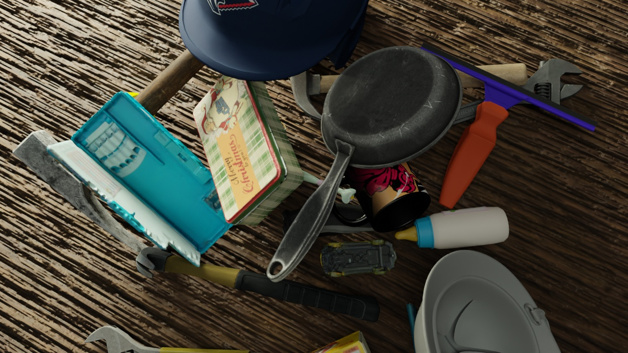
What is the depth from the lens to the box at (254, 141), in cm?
59.7
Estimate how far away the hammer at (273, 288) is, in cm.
60.8
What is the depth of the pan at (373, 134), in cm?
56.0
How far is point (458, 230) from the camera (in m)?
0.58
